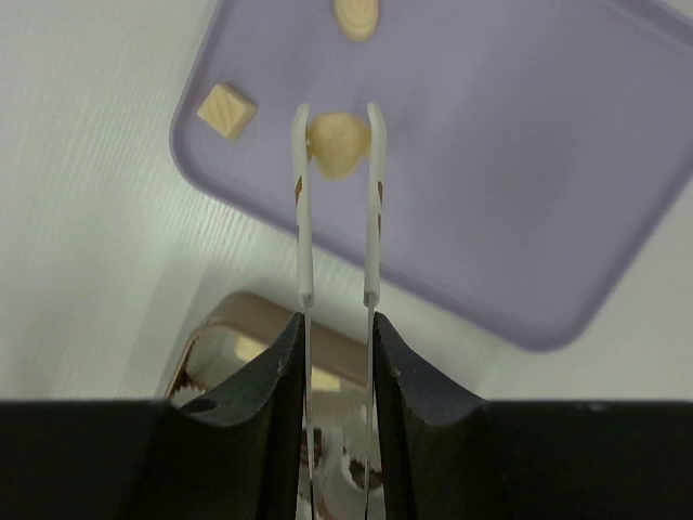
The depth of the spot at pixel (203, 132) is 0.271 meters.
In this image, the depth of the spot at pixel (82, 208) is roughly 0.286 meters.
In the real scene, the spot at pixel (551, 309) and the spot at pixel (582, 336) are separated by 0.034 meters, point to point.
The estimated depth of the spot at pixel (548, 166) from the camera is 0.274 meters.
